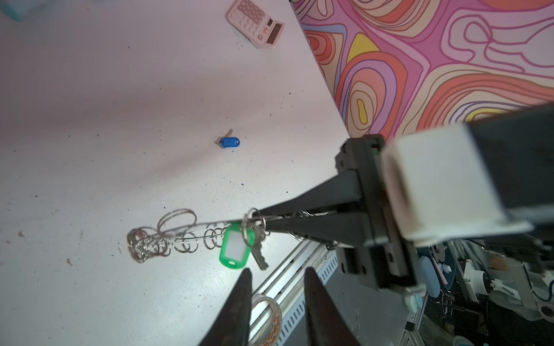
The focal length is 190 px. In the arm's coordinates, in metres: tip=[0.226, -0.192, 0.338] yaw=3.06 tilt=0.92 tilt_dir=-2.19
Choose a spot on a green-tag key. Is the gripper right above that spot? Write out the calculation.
Green-tag key: pixel (235, 250)
Going straight down, the gripper lands at: (226, 263)
Offset right in the image ~ 0.002 m
Offset up in the image ~ 0.009 m
Image right, in the arm's axes = (cos(yaw), sin(yaw)) = (cos(3.06), sin(3.06)) = (-0.997, 0.082)
Image up, in the arm's axes = (-sin(yaw), cos(yaw)) = (-0.082, -0.997)
Move = offset right * image right + offset up * image up = 0.002 * (-0.997, 0.082) + 0.009 * (-0.082, -0.997) = (-0.003, -0.009) m
Target = tip + move = (0.226, -0.192) + (-0.003, -0.009) = (0.223, -0.201) m
Length of the move = sqrt((-0.003)**2 + (-0.009)**2) = 0.009 m
Lined up (within 0.02 m)? 0.009 < 0.02, so yes
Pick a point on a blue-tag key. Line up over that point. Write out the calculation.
Blue-tag key: pixel (230, 142)
Going straight down, the gripper lands at: (226, 263)
Offset right in the image ~ 0.083 m
Offset up in the image ~ 0.207 m
Image right, in the arm's axes = (cos(yaw), sin(yaw)) = (cos(3.06), sin(3.06)) = (-0.997, 0.082)
Image up, in the arm's axes = (-sin(yaw), cos(yaw)) = (-0.082, -0.997)
Move = offset right * image right + offset up * image up = 0.083 * (-0.997, 0.082) + 0.207 * (-0.082, -0.997) = (-0.100, -0.200) m
Target = tip + move = (0.226, -0.192) + (-0.100, -0.200) = (0.126, -0.392) m
Length of the move = sqrt((-0.100)**2 + (-0.200)**2) = 0.224 m
Lined up to begin with (within 0.02 m)? 0.224 >= 0.02, so no
